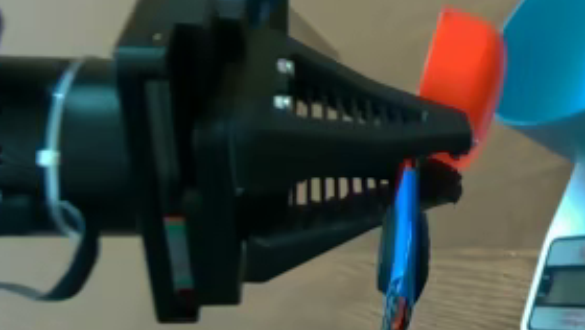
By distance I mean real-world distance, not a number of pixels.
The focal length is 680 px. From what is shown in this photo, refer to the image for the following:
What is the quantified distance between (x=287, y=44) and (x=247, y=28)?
1.4cm

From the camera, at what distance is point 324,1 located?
97.6 cm

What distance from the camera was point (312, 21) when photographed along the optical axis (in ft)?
3.385

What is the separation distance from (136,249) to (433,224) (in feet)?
1.924

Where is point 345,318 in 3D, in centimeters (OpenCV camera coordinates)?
(4.4, 12.2, 53.7)

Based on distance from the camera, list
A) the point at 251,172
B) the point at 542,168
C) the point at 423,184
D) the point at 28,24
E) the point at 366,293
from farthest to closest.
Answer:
the point at 28,24, the point at 366,293, the point at 542,168, the point at 423,184, the point at 251,172

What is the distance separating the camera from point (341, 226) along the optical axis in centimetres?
21.3

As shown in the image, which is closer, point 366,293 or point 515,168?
point 515,168

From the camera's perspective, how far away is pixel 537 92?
15.16 inches

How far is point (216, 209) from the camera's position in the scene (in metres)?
0.196

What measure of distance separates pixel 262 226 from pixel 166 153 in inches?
1.58

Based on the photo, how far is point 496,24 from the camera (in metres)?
0.681

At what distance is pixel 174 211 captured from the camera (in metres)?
0.197

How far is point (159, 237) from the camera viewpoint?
0.202 m

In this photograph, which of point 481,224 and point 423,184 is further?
point 481,224

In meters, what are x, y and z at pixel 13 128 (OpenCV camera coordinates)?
(-0.076, -0.010, 0.201)

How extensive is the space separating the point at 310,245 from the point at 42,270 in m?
0.823

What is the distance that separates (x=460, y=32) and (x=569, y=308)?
16.8cm

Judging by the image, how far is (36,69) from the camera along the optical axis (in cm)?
21.0

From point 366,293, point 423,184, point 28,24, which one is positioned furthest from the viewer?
point 28,24

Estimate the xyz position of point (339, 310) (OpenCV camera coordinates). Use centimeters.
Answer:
(4.0, 11.9, 55.7)

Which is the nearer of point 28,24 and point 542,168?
point 542,168

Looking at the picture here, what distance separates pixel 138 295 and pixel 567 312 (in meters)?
0.773
